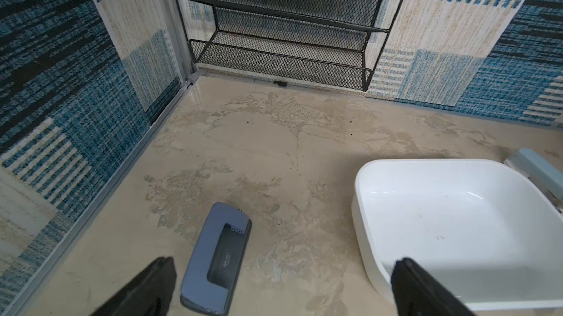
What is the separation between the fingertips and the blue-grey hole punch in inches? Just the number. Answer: 7.3
